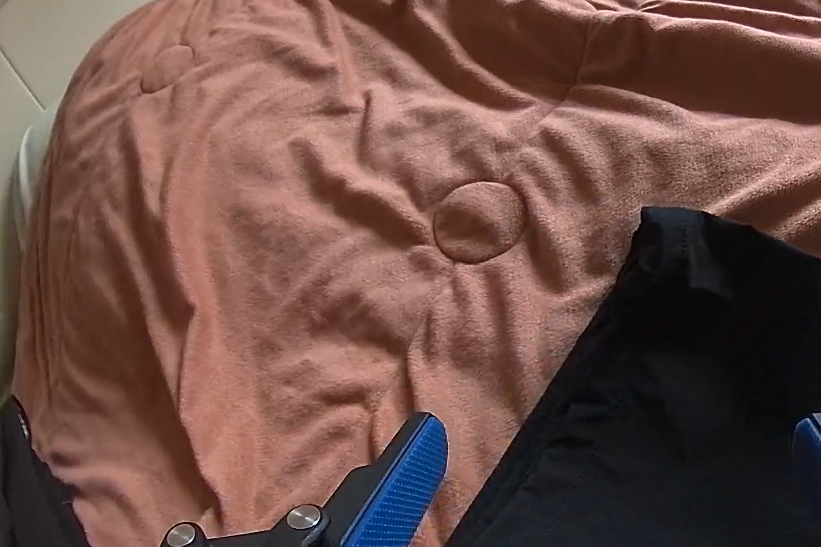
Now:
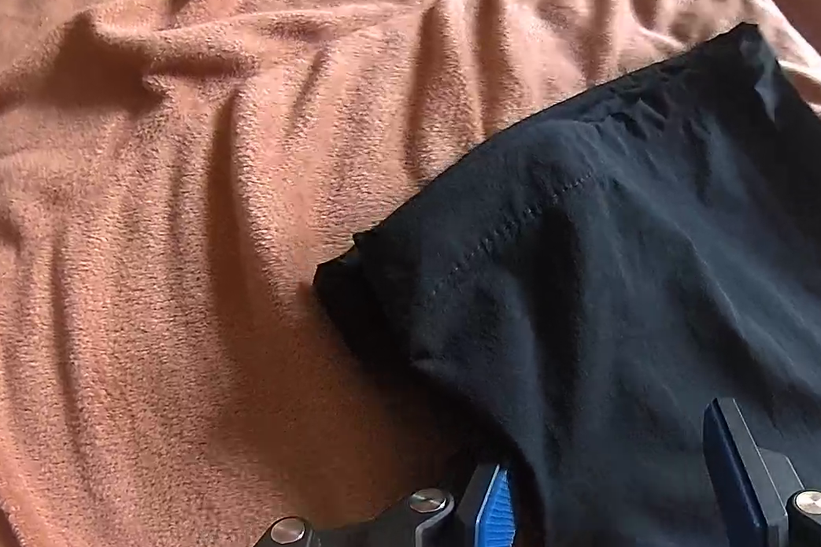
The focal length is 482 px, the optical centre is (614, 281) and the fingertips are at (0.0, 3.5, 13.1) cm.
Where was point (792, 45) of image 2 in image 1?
[731, 158]
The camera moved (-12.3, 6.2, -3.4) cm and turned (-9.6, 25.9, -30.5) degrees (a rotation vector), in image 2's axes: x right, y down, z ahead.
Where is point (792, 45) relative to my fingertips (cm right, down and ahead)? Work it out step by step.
Match in image 1: (731, 158)
Lens distortion: too large to triangulate
Depth ≈ 27.0 cm
Right of the camera ≈ 11.5 cm
Down from the camera ≈ -15.3 cm
From the fingertips = (right, down, depth) − fingertips = (11.5, -15.3, 27.0) − (0.0, 3.5, 13.1) = (11.5, -18.8, 13.9) cm
Between the fingers? no
